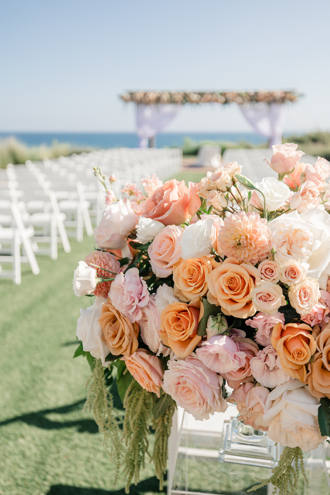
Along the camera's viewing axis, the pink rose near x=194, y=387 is 0.736 meters out.
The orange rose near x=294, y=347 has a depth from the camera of 0.687 meters.
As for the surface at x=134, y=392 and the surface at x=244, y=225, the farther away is the surface at x=134, y=392.
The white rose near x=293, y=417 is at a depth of 0.691 meters.
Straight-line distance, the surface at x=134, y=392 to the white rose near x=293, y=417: 0.308 meters.
